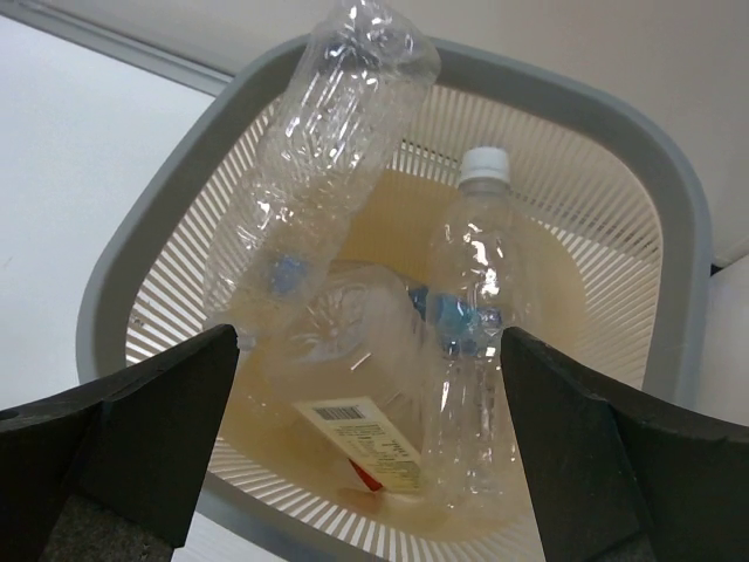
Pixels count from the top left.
(1) How far away is the bottle at [368, 69] from the hand's fingertips?
(A) 35.2 cm (B) 16.8 cm
Solution: B
